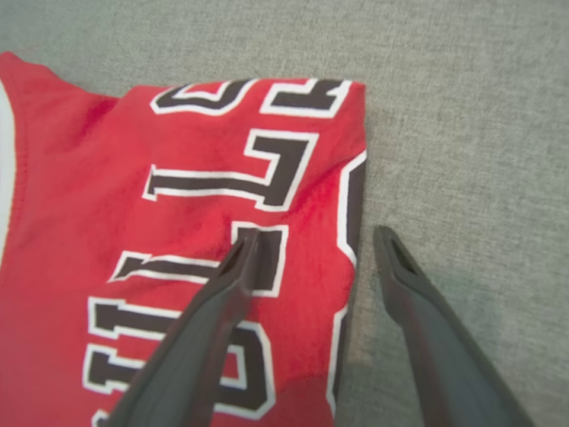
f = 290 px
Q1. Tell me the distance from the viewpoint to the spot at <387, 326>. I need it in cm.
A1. I'd say 9.4 centimeters.

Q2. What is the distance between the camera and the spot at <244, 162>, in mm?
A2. I'd estimate 106 millimeters.

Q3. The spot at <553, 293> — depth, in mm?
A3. About 78 millimeters from the camera.

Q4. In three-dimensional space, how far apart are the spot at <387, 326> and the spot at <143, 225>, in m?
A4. Somewhere around 0.099 meters.

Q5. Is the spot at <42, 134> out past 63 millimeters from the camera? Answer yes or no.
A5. Yes

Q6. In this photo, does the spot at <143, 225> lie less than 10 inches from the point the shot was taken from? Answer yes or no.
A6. Yes

